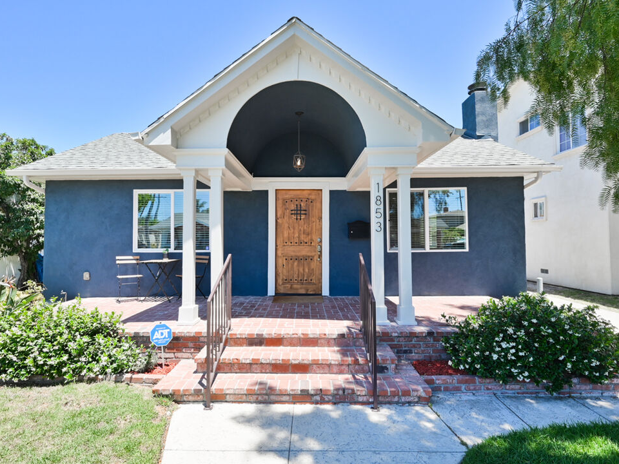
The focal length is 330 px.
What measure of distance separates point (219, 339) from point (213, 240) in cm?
148

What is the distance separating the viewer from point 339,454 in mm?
2647

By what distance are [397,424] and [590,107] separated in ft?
12.9

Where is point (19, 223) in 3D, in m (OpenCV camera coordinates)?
(-8.78, -0.25, 9.56)

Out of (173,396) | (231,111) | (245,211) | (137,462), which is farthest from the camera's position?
(245,211)

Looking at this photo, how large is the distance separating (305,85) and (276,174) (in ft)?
8.41

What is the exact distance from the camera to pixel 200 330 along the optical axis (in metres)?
4.38

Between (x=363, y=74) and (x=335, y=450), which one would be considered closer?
(x=335, y=450)

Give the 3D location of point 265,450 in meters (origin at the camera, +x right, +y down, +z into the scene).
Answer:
(-0.37, 1.78, 2.67)

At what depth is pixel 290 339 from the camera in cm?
433

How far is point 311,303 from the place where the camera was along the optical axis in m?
6.39

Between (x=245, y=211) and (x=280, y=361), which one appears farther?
(x=245, y=211)

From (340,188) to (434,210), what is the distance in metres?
2.21

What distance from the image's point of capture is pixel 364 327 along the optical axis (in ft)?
13.7

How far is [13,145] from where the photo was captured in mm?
10662

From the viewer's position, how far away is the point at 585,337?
3924 millimetres

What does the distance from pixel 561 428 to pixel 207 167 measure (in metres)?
4.88

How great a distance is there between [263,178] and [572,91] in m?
5.12

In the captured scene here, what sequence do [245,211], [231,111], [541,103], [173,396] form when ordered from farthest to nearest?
[245,211] → [231,111] → [541,103] → [173,396]

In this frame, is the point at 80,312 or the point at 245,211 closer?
the point at 80,312

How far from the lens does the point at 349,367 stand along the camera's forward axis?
3914 millimetres

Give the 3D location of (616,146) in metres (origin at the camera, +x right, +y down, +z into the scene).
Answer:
(3.13, -0.88, 3.50)

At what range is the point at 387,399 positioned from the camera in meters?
3.46
